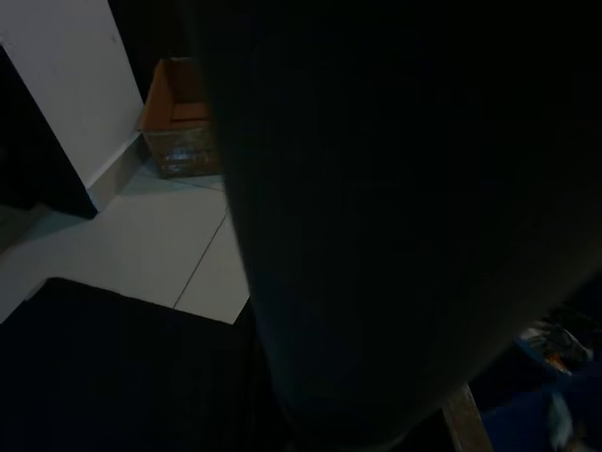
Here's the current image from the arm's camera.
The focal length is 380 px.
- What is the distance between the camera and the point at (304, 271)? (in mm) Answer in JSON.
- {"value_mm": 46}
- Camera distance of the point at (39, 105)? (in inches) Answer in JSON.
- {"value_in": 33.6}
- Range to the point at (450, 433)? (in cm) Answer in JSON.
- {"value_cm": 6.4}
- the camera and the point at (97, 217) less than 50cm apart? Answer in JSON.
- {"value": false}
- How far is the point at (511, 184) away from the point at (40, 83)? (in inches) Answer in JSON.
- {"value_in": 42.0}
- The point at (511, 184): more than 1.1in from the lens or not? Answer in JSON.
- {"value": true}
